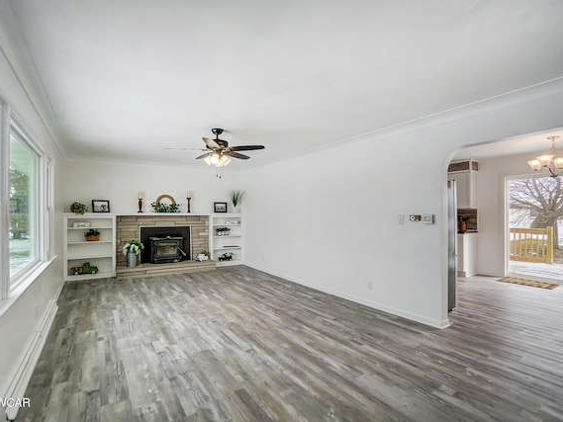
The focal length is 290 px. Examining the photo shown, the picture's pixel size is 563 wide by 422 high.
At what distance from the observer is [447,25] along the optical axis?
1.91 meters

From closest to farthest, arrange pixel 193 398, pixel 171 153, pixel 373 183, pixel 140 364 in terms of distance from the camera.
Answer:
pixel 193 398 < pixel 140 364 < pixel 373 183 < pixel 171 153

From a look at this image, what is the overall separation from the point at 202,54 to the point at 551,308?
582cm

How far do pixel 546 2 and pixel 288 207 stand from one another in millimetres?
4864

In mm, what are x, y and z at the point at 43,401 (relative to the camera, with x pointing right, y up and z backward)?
(-1798, -1437, -2138)

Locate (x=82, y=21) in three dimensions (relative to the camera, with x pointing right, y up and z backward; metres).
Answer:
(-1.26, 1.20, -1.80)

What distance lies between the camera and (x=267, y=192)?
6.97 metres

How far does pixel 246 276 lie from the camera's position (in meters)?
6.54

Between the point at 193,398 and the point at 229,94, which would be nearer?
the point at 193,398

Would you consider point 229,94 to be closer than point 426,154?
Yes

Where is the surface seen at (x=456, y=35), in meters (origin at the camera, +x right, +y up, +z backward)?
(1.18, 1.19, -2.01)

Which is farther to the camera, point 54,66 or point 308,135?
point 308,135

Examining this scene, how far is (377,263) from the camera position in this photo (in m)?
4.44

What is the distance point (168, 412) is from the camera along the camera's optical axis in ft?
6.79

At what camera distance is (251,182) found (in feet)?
24.8

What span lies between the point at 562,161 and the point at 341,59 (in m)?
5.09

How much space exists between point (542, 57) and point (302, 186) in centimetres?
395

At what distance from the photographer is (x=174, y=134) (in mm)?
4469

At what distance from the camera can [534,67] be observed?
2.47 meters

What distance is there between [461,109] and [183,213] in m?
5.99

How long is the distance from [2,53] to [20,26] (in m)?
0.24

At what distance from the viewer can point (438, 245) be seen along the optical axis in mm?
3741

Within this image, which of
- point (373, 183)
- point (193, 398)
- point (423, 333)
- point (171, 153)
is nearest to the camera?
point (193, 398)
